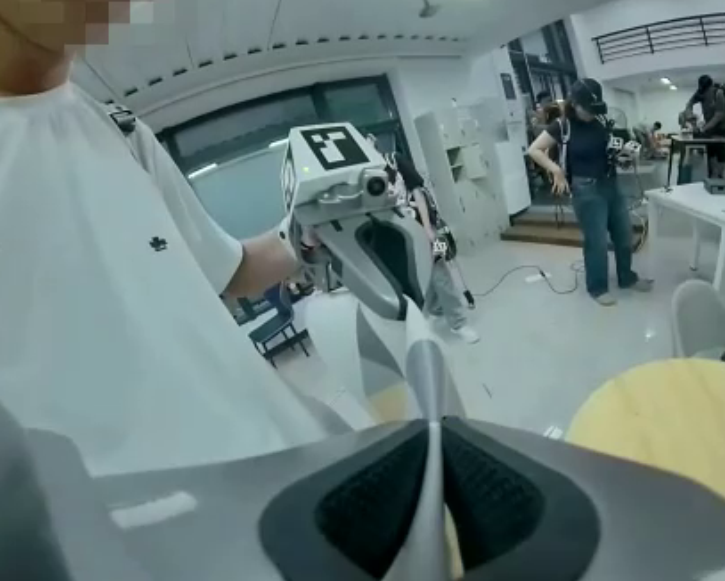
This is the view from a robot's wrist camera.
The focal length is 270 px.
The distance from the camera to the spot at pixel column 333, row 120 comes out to 3.0 m.
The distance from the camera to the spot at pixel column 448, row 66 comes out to 3.0 m.
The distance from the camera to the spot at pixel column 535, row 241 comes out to 2.9 m.
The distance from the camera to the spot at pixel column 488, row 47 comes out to 2.7 m.
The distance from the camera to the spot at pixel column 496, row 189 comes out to 3.2 m.
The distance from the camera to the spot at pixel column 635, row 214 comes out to 2.0 m.
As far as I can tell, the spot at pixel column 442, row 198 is 3.2 m from the camera.
